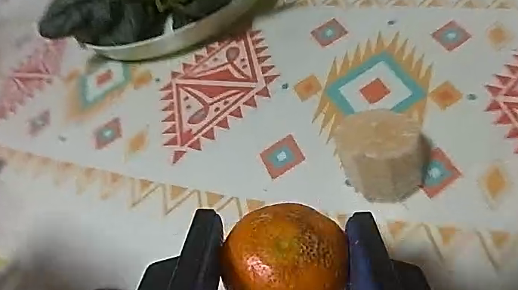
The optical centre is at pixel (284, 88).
Q: Could you estimate the x, y, z coordinates of the pale cut cylinder relative to the camera? I'd like them in centimeters, and the axes are x right, y up, z forward.
A: (3.9, -1.9, 17.2)
